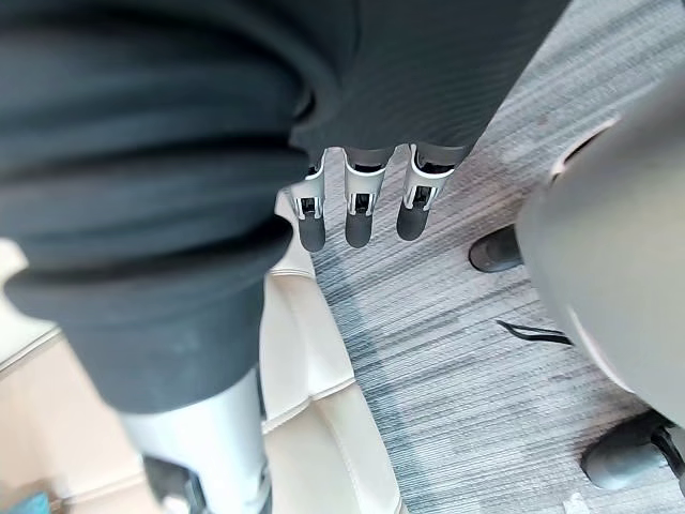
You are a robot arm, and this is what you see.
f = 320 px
### Quick one: depth of the point at (344, 425)?
(1) 45 centimeters (2) 77 centimeters
(1)

### What's the depth to the point at (557, 470)?
(1) 52 centimeters (2) 24 centimeters
(1)

### I'd like to know which is nearer the camera: the point at (132, 411) or the point at (462, 433).
(1) the point at (132, 411) (2) the point at (462, 433)
(1)

### I want to know how far the point at (243, 443) is from the point at (344, 425).
(1) 42 centimeters (2) 21 centimeters
(1)

